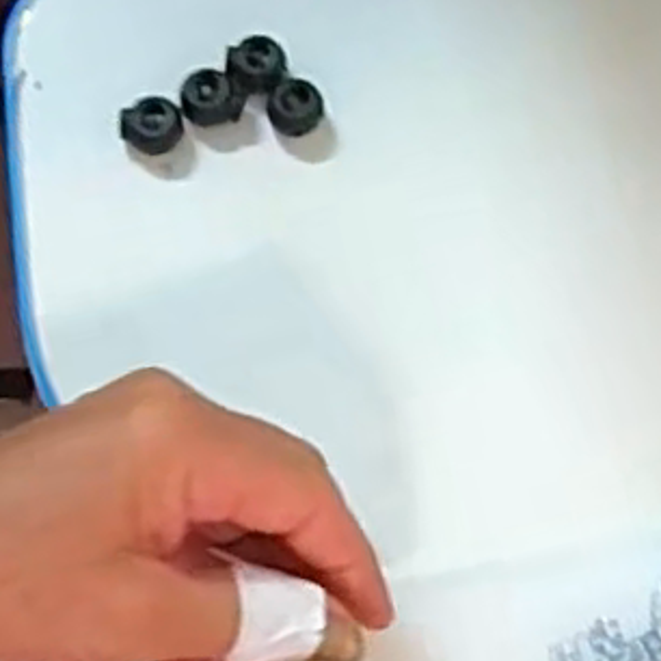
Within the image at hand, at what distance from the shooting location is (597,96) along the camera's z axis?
1.405ft

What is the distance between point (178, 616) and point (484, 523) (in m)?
0.116

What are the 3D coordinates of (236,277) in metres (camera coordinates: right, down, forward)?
(-0.029, -0.016, 0.404)

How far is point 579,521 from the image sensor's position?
38.8cm

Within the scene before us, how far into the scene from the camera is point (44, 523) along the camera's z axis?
29.7cm

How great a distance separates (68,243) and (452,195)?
121 millimetres

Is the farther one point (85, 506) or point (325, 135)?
point (325, 135)

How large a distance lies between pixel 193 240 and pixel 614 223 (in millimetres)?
133

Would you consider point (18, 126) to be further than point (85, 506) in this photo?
Yes

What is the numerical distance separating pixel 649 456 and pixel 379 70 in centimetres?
14.9

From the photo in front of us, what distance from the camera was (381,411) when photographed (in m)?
0.397

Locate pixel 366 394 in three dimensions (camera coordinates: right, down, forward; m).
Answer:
(0.011, 0.019, 0.398)

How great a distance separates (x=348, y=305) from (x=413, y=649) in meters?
0.105

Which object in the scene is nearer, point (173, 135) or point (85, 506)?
point (85, 506)

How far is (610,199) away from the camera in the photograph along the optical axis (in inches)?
16.62

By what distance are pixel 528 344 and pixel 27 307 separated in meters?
0.154

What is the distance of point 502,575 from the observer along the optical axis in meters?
0.381

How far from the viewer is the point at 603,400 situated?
0.403 metres

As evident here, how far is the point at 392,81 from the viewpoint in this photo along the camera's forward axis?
42.8 centimetres

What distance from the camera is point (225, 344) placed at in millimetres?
396

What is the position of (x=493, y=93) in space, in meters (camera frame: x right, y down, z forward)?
(0.052, -0.075, 0.424)
